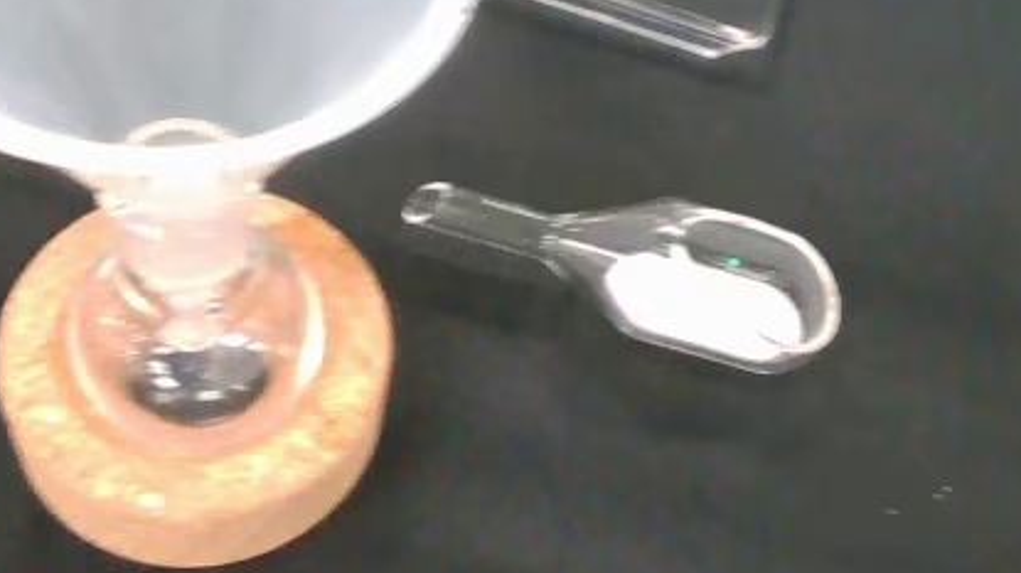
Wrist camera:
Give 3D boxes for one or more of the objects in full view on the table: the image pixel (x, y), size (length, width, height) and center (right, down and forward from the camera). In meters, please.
glass weighing scoop: [736, 291], [0.105, 0.030, 0.026], [0.027, -0.005, 0.359] m

